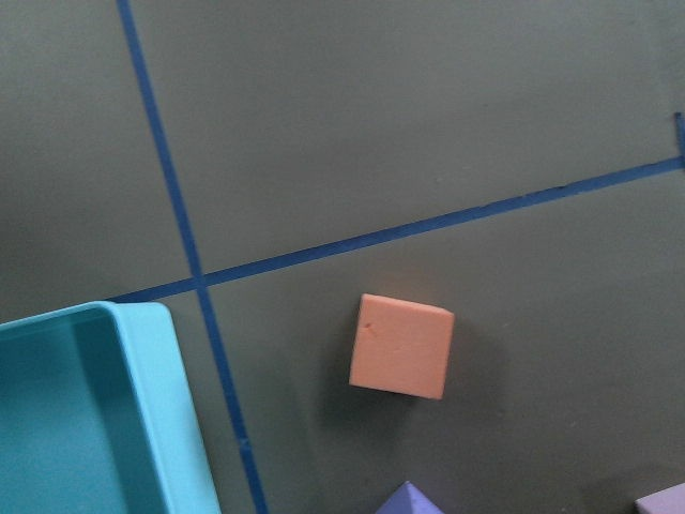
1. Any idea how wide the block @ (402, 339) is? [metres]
0.062m.
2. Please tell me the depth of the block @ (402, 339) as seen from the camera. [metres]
0.332m.
